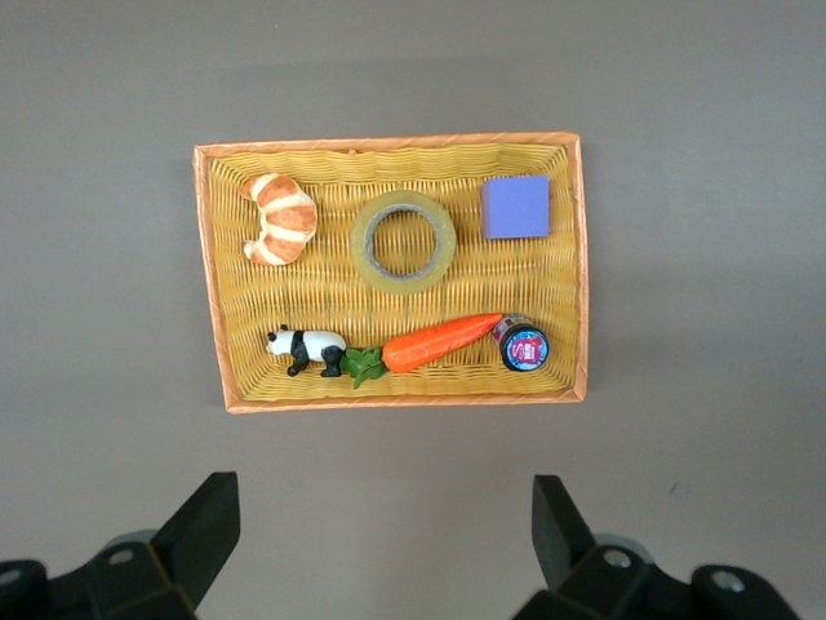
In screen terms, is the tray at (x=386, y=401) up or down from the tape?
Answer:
down
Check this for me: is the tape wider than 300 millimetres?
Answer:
no
